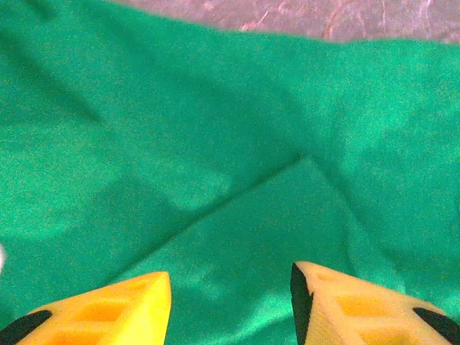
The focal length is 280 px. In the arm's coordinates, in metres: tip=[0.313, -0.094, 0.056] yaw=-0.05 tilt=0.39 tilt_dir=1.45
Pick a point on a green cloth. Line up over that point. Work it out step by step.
Green cloth: at (208, 156)
Going straight down, the gripper lands at: (228, 244)
Offset right in the image ≈ -0.008 m
Offset up in the image ≈ 0.041 m
Image right, in the arm's axes = (cos(yaw), sin(yaw)) = (cos(-0.05), sin(-0.05)) = (0.999, -0.050)
Image up, in the arm's axes = (-sin(yaw), cos(yaw)) = (0.050, 0.999)
Move = offset right × image right + offset up × image up = -0.008 × (0.999, -0.050) + 0.041 × (0.050, 0.999) = (-0.006, 0.041) m
Target = tip + move = (0.313, -0.094) + (-0.006, 0.041) = (0.307, -0.053) m
Distance to move = √((-0.006)² + 0.041²) = 0.041 m
Lined up before the move (within 0.02 m)? 0.041 ≥ 0.02, so no
